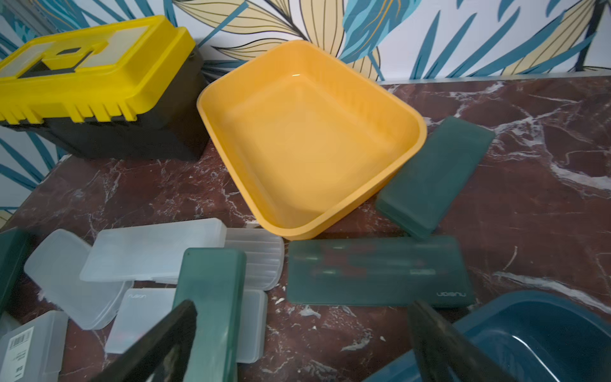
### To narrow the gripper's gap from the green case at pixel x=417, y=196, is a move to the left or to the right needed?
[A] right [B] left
A

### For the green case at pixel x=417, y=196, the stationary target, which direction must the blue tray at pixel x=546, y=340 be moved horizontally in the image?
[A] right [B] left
B

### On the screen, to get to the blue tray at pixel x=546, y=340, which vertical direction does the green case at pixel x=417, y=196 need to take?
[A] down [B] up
A

